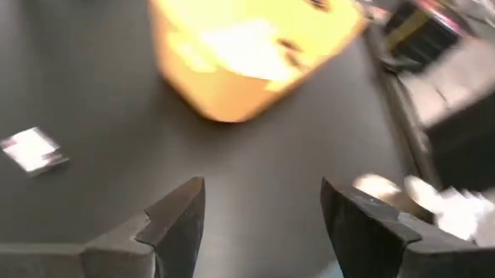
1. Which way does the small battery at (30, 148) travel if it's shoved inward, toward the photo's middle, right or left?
right
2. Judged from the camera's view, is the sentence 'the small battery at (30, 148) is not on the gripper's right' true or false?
true
